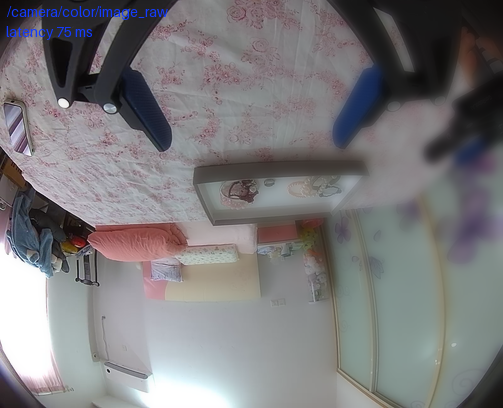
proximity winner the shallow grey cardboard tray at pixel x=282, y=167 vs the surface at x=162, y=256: shallow grey cardboard tray at pixel x=282, y=167
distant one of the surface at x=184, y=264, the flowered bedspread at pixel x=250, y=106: surface at x=184, y=264
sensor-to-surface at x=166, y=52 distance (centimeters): 13.5
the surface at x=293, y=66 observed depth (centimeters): 16.9
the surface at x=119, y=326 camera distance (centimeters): 186.8
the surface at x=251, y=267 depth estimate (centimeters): 220.8
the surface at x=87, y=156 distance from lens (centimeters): 23.8
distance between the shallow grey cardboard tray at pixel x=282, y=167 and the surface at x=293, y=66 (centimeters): 17.3
